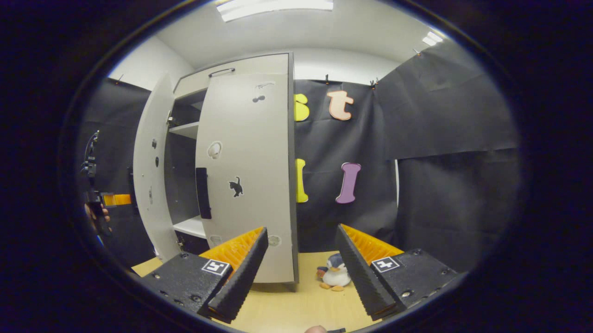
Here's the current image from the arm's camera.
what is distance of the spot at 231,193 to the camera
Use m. roughly 0.378 m
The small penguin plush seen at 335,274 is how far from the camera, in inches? roughly 17.8 in
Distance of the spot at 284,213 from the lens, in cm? roughly 39.5 cm
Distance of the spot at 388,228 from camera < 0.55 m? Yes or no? no
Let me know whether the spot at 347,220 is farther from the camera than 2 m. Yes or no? no
